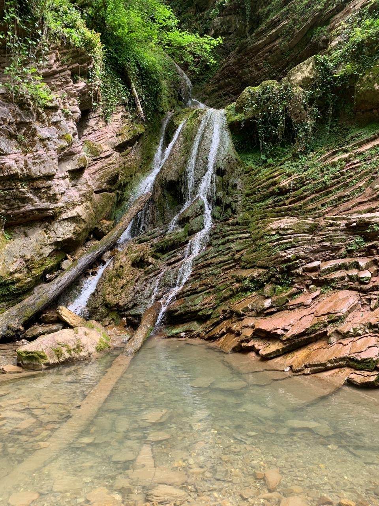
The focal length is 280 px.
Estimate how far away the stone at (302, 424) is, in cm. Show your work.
Endpoints: (285, 423), (319, 426)
Actual size ≈ 38.0 cm
Apparent size = √((319 - 285)² + (426 - 423)²) = 34 px
Distance from the camera = focal length · actual size / apparent size = 280 · 38.0 / 34 = 312.9 cm
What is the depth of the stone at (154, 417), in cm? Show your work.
Endpoints: (141, 419), (167, 412)
Actual size ≈ 32.4 cm
Apparent size = √((167 - 141)² + (419 - 412)²) = 27 px
Distance from the camera = focal length · actual size / apparent size = 280 · 32.4 / 27 = 336.0 cm
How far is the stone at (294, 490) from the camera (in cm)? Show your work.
Endpoints: (283, 491), (302, 489)
Actual size ≈ 15.1 cm
Apparent size = √((302 - 283)² + (491 - 489)²) = 19 px
Distance from the camera = focal length · actual size / apparent size = 280 · 15.1 / 19 = 222.5 cm
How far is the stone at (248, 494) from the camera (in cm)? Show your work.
Endpoints: (241, 498), (257, 490)
Actual size ≈ 13.5 cm
Apparent size = √((257 - 241)² + (498 - 490)²) = 18 px
Distance from the camera = focal length · actual size / apparent size = 280 · 13.5 / 18 = 210.0 cm
